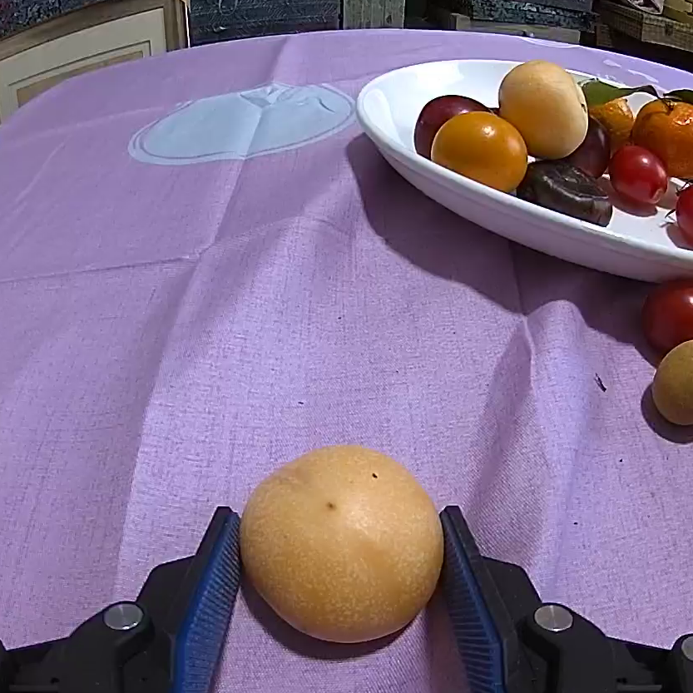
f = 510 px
(1) Width of the round tan pear at x=342, y=530 please. I need it in m. Round it. Answer in JSON.
Solution: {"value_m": 0.04}
(2) Please tell me the depth of the round tan pear at x=342, y=530 as seen from the camera. I need it in m. Round it. Answer in JSON.
Solution: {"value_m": 0.10}
(3) For this image, determine the depth of the small red tomato at x=637, y=174. I need it in m. Round it. Answer in JSON.
Solution: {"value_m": 0.20}
(4) From this vantage point, how far off is the purple cloth? I need it in m. Round it. Answer in JSON.
Solution: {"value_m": 0.19}
